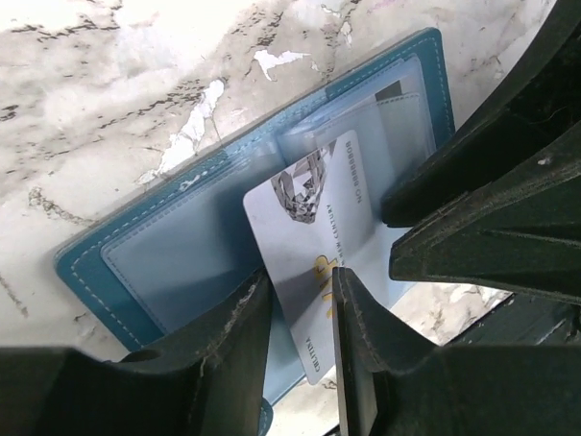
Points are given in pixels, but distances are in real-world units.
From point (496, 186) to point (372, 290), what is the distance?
74mm

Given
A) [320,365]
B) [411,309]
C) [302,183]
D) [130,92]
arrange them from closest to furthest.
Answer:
[130,92], [302,183], [320,365], [411,309]

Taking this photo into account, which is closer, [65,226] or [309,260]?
[65,226]

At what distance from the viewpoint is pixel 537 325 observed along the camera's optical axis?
0.314 m

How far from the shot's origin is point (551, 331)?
330mm

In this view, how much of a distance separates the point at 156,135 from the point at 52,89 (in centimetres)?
2.7

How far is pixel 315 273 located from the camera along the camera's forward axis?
15.3 centimetres

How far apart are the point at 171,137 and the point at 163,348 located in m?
0.069

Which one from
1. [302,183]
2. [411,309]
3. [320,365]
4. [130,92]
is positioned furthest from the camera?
[411,309]

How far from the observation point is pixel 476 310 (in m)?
0.257

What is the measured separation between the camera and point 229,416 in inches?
3.05

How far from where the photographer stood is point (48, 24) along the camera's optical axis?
105 mm

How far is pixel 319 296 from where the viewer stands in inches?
6.20

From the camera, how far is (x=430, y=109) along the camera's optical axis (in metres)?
0.172

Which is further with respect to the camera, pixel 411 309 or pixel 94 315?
pixel 411 309

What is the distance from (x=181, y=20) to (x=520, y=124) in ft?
0.379

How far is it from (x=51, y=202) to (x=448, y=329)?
0.218 m

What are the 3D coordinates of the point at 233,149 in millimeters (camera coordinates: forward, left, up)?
(135, 18, 22)

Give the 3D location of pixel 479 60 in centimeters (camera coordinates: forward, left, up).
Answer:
(19.3, -9.1, 7.6)

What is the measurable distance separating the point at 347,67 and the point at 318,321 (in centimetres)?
9.7

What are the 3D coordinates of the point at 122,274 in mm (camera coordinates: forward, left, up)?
(125, 49, -16)

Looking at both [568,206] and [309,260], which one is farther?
[309,260]

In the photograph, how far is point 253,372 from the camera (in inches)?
4.10
